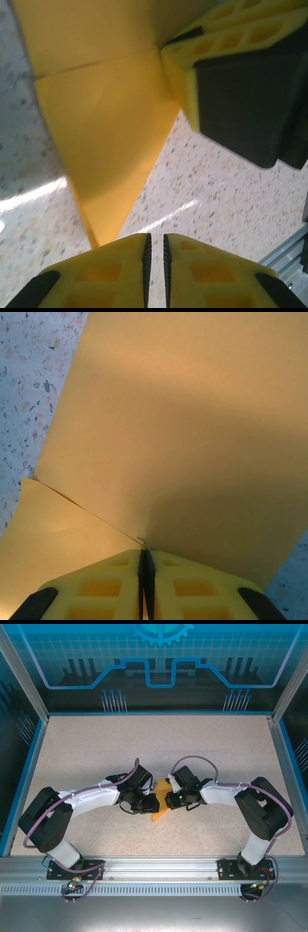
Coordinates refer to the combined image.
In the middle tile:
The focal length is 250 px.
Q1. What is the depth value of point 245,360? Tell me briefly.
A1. The distance from the camera to point 245,360 is 7.9 centimetres.

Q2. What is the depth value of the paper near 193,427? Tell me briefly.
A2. The distance from the camera to the paper near 193,427 is 8.4 centimetres.

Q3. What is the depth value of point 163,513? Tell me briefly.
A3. The distance from the camera to point 163,513 is 8.9 centimetres.

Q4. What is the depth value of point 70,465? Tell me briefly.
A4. The distance from the camera to point 70,465 is 10.2 centimetres.

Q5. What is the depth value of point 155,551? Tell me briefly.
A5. The distance from the camera to point 155,551 is 8.6 centimetres.

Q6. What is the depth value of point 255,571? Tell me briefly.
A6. The distance from the camera to point 255,571 is 8.0 centimetres.

